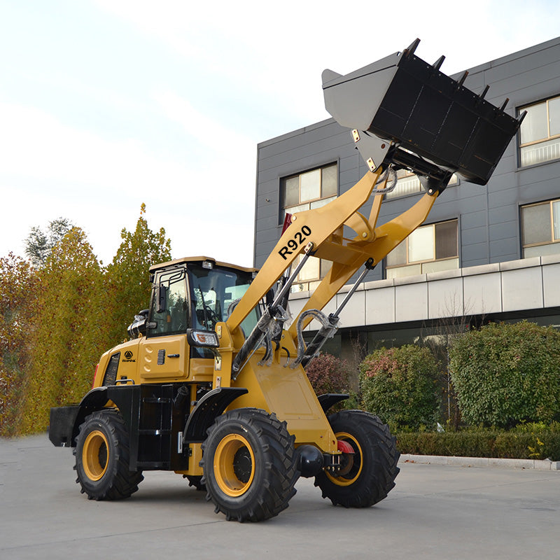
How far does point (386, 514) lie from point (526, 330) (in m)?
9.93

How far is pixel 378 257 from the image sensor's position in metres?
8.51

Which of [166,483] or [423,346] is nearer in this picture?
[166,483]

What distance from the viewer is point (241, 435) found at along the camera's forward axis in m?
7.15

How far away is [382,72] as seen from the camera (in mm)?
6746

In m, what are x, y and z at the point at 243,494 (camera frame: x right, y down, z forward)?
(-0.38, 2.26, 7.08)

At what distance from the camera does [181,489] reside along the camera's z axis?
10.4 meters

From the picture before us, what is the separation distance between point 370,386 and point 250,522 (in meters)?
12.2

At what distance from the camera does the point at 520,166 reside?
21406mm

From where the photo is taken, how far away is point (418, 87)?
6875 millimetres

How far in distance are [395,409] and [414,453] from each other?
70.6 inches

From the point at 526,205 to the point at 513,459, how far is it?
9212 mm

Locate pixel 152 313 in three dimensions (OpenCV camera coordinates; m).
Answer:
(-1.73, 0.45, 9.17)

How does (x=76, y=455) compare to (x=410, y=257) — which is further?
(x=410, y=257)

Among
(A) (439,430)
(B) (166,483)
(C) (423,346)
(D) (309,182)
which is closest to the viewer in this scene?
(B) (166,483)

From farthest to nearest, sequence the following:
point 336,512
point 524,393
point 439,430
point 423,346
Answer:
point 423,346 > point 439,430 > point 524,393 > point 336,512

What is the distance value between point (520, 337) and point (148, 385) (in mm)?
10575

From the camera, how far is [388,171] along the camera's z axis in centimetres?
731

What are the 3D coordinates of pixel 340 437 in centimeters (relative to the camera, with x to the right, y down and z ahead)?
(77, 201, 856)

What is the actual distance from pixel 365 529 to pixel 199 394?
284cm

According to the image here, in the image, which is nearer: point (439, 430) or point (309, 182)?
point (439, 430)

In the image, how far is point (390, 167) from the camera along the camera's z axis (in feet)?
24.0

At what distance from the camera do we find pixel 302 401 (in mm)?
8258
